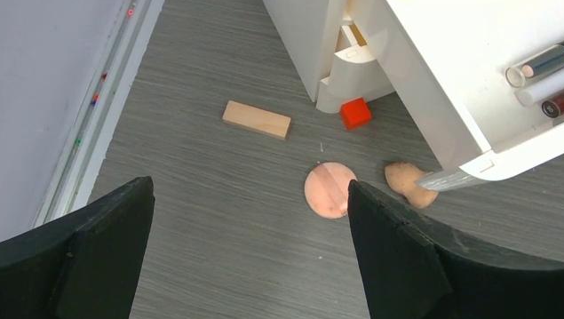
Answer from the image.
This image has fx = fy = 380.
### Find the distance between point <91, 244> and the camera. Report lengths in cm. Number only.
9.2

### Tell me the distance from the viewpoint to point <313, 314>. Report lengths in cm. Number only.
39.9

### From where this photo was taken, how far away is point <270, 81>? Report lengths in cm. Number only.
45.6

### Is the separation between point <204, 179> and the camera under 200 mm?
no

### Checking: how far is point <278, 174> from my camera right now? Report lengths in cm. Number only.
43.1

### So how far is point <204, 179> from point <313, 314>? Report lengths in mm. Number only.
182

